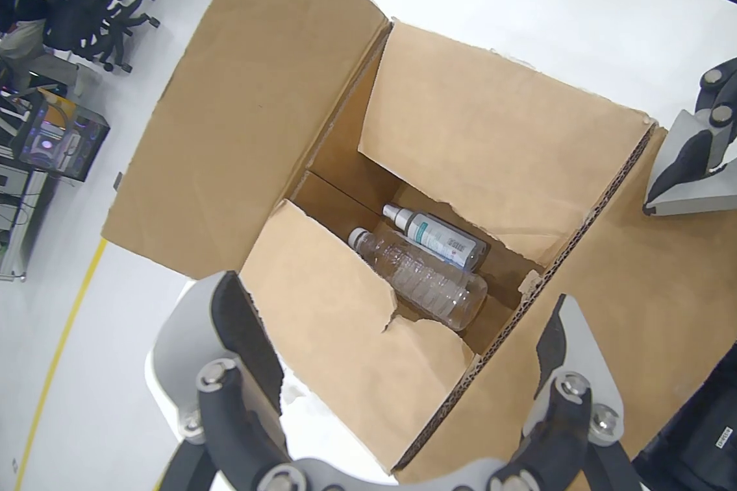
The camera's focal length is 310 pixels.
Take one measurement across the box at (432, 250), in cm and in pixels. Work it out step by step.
True size ≈ 30.2 cm
Edge pixels: (343, 421), (528, 67)
Size in the image = √((528 − 343)² + (421 − 67)²) = 399 px
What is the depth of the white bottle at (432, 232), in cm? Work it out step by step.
True size ≈ 3.8 cm
Edge pixels: (425, 247), (440, 219)
Size in the image = √((440 − 425)² + (247 − 219)²) = 32 px
Depth = focal length × true size ÷ size in the image = 310 × 3.8 ÷ 32 = 36.8 cm
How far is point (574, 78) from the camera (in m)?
0.36
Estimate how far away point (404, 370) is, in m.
0.23
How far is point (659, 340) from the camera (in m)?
0.18
